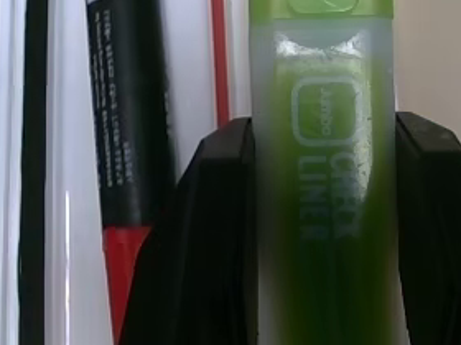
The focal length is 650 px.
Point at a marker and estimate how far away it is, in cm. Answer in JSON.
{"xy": [121, 81], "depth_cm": 14.9}
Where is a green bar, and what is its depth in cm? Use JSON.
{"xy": [315, 46], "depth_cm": 10.4}
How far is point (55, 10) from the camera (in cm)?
16.7
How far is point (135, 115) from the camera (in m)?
0.147
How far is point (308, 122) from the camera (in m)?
0.104
